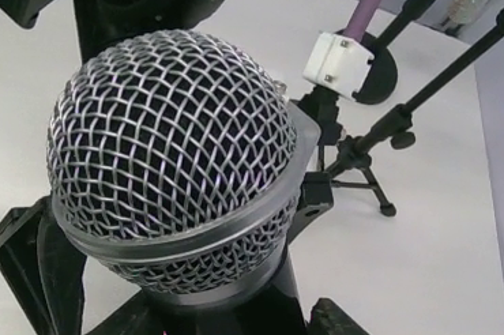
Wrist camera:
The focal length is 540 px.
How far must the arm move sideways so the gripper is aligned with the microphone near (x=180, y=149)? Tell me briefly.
0.4 inches left, approximately.
